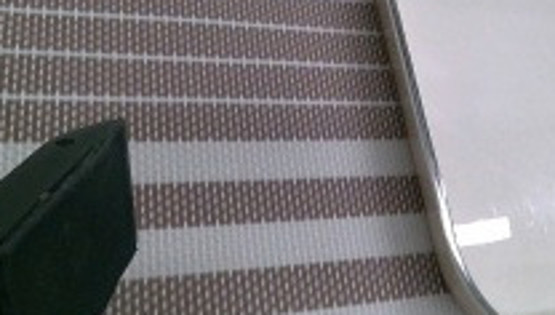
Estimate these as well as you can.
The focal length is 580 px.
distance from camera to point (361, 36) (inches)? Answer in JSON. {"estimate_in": 7.3}
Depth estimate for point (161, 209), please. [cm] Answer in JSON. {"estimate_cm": 14.5}
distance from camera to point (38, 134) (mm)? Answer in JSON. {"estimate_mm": 145}
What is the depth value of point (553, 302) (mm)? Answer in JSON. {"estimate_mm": 166}
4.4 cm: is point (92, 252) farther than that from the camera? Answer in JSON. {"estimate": true}
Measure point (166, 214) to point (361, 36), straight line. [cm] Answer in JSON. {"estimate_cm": 8.5}
